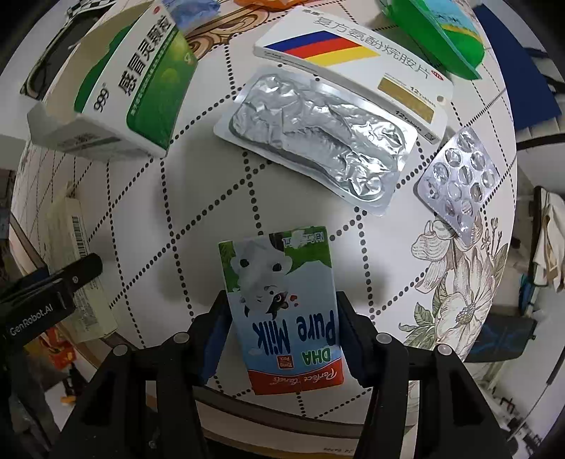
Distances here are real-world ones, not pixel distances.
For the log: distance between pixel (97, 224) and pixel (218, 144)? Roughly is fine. ~8 in.
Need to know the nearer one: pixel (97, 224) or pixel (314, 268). Pixel (314, 268).
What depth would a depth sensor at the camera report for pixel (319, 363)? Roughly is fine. ~4 in.
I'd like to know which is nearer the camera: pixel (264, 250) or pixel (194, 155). Pixel (264, 250).
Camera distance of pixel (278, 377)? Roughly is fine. ~4 in.
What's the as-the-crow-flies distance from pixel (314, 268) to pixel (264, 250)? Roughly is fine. ~1 in.
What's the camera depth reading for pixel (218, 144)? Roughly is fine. ~8 in.
